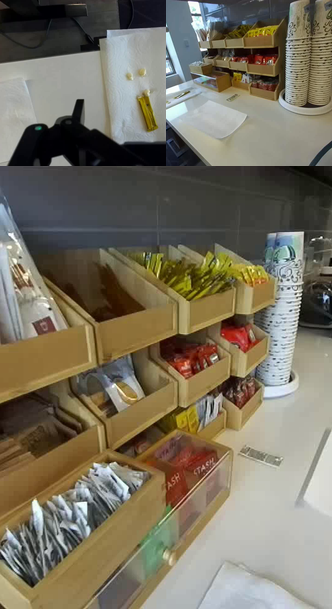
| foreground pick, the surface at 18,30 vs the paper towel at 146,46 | The paper towel at 146,46. |
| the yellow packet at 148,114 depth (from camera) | 38.7 cm. |
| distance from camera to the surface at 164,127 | 40.3 cm. |
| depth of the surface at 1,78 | 34.5 cm. |
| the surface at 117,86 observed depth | 36.8 cm. |
